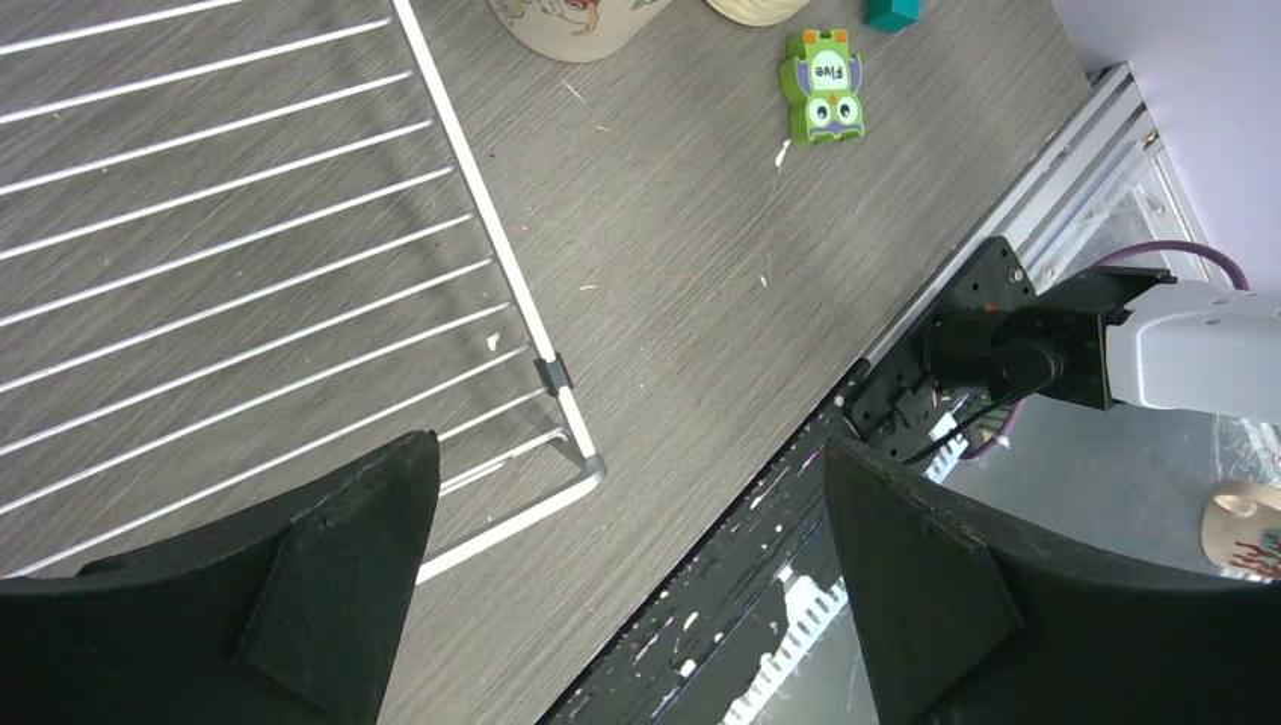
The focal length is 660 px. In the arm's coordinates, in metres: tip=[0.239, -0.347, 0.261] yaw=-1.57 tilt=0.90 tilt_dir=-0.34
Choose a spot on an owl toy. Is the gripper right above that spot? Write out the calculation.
Owl toy: at (821, 71)
Spot straight below the gripper: (469, 382)
Gap right in the image ≈ 0.221 m
Gap up in the image ≈ 0.199 m
Image right, in the arm's axes = (cos(yaw), sin(yaw)) = (cos(-1.57), sin(-1.57)) = (0.001, -1.000)
Image up, in the arm's axes = (-sin(yaw), cos(yaw)) = (1.000, 0.001)
Move = gap right * image right + gap up * image up = 0.221 * (0.001, -1.000) + 0.199 * (1.000, 0.001) = (0.199, -0.221) m
Goal = tip + move = (0.239, -0.347) + (0.199, -0.221) = (0.438, -0.568) m
Length of the move = sqrt(0.199^2 + (-0.221)^2) = 0.297 m
Lined up (within 0.02 m)? 0.297 >= 0.02, so no
